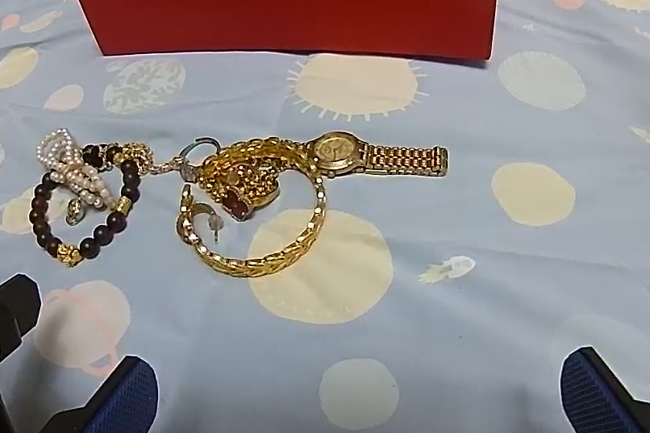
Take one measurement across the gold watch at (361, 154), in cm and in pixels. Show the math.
Actual span ≈ 5.7 cm
Opposite edges: (311, 154), (447, 154)
Span in pixels = 447 − 311 = 136 px
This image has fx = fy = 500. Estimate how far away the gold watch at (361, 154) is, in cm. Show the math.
Distance = focal length × actual span ÷ span in pixels = 500 × 5.7 ÷ 136 = 21.0 cm
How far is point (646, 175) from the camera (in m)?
0.193
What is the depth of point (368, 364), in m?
0.152
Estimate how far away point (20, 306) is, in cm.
13.0
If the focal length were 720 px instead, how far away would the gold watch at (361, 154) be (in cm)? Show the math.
Distance = focal length × actual span ÷ span in pixels = 720 × 5.7 ÷ 136 = 30.2 cm
